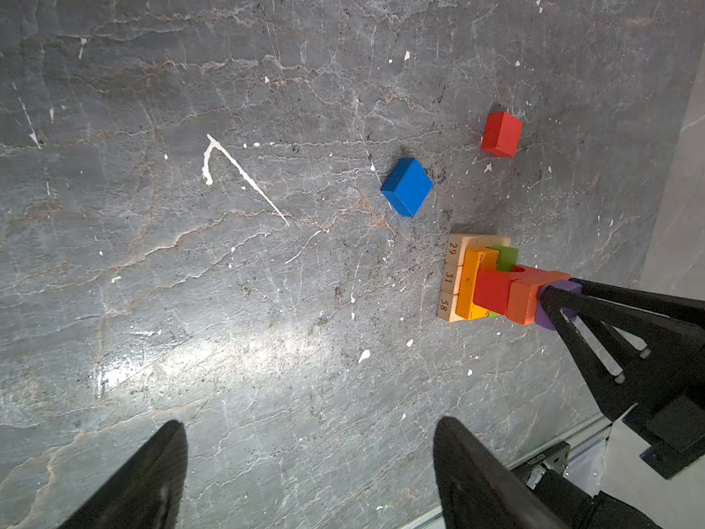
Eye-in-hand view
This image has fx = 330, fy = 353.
Q: Ranked by vertical place in the image, with rank 1 nearest the top edge, which of the purple cube at pixel (568, 285) or the red cube at pixel (503, 128) has the higher-numbered rank?
A: the purple cube
Q: With the photo rotated by one half turn, is the blue cube at pixel (408, 185) to the left or right of the purple cube at pixel (568, 285)?
A: right
Q: A person faces the camera. To push the blue cube at pixel (408, 185) toward the purple cube at pixel (568, 285), which way should they slide it, their left or right?
A: left
Q: Moving your eyes downward from the top of the picture, which do you hit first: the blue cube at pixel (408, 185) or the purple cube at pixel (568, 285)?
A: the blue cube
